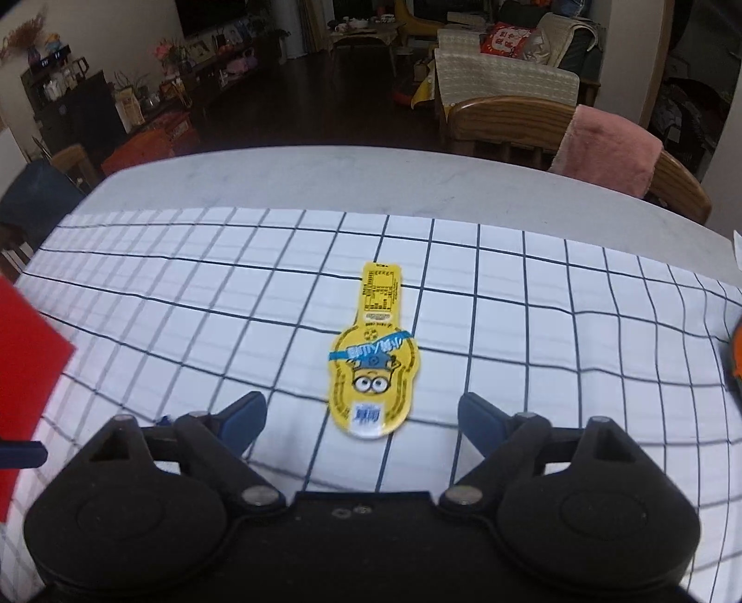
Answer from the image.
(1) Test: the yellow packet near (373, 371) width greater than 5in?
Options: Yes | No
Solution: No
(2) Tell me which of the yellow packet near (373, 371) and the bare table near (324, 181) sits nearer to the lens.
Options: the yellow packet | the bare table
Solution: the yellow packet
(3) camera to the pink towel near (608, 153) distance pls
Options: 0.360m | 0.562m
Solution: 0.360m
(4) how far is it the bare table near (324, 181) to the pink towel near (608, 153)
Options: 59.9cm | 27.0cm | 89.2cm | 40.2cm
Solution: 40.2cm
